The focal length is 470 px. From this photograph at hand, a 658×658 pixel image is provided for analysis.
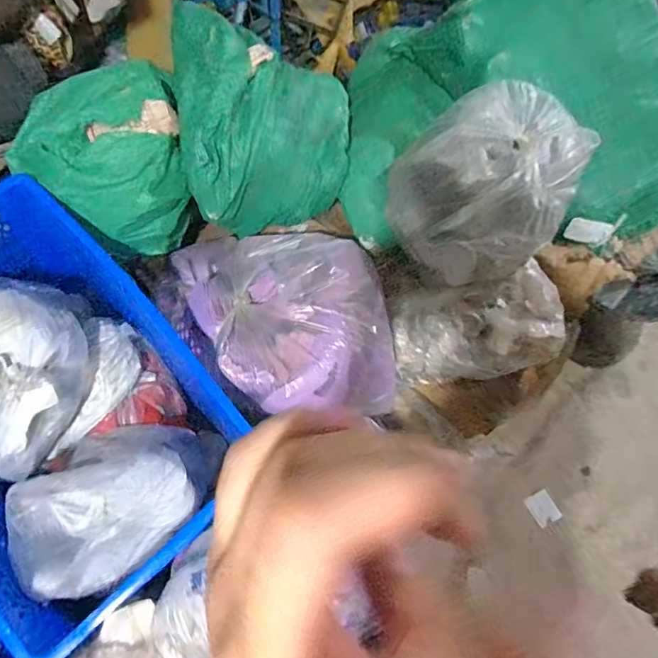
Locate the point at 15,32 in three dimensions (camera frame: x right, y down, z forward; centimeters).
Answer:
(-68.4, -64.1, 98.0)

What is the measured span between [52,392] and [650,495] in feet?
5.959

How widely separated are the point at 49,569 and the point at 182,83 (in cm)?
101.1

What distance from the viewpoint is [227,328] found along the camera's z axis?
0.975 meters

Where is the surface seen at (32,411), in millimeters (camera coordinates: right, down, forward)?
(-594, 167, 864)

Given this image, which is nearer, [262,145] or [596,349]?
[262,145]

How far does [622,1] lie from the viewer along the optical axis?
3.784 feet

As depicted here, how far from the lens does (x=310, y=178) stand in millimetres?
1224

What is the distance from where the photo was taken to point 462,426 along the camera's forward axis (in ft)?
4.246

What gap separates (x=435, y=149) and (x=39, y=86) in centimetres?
92.0

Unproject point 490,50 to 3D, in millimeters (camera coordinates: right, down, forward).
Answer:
(365, -646, 1212)

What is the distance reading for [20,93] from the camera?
1038 mm

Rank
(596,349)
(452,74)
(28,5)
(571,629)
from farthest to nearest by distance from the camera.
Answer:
1. (596,349)
2. (571,629)
3. (452,74)
4. (28,5)

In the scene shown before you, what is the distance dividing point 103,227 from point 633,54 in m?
1.207

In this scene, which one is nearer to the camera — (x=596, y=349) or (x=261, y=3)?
(x=261, y=3)

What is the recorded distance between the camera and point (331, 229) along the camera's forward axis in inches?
52.21

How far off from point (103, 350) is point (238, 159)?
1.715 ft

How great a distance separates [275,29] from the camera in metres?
1.463

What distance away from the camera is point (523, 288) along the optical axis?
1.097 meters

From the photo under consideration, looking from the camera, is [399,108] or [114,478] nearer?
[114,478]

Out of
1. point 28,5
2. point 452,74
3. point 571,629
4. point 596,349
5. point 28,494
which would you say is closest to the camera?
point 28,494

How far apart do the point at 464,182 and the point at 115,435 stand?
910 millimetres

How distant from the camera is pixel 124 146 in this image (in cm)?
93.7
